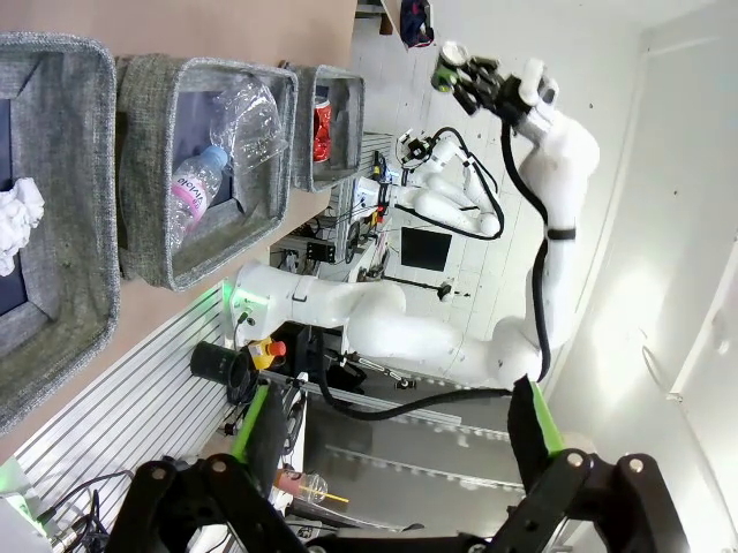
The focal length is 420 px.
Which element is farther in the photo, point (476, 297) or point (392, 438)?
point (476, 297)

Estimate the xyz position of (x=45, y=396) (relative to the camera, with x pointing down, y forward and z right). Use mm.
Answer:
(76, 211, -219)

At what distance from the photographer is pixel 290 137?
56.2 cm

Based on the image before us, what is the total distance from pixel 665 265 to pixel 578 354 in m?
1.435

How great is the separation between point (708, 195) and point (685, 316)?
2.396ft

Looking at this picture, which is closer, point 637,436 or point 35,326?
point 35,326

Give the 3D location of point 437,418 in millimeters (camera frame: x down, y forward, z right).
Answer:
(1301, 3835, 615)

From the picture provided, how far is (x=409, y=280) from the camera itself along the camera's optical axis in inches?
150.49

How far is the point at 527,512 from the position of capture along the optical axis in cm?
8.0

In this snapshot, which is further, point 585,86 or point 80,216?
point 585,86

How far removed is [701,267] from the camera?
1.851 metres

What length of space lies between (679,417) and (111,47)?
2.561 meters

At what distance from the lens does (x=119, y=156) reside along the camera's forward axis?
0.318 metres

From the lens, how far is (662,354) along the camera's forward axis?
2095mm

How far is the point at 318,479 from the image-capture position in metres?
1.225

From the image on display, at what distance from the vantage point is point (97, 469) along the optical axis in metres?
0.531

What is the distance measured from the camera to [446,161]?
1867 mm

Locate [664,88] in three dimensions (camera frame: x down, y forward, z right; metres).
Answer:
(-1.517, 2.435, 2.268)

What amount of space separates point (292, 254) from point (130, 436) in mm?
1737

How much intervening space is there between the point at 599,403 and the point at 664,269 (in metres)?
1.157

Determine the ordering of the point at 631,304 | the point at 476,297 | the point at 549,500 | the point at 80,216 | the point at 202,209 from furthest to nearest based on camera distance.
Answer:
1. the point at 476,297
2. the point at 631,304
3. the point at 202,209
4. the point at 80,216
5. the point at 549,500

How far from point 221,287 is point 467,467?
10.134 ft

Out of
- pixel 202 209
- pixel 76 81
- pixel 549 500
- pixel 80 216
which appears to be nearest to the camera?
pixel 549 500
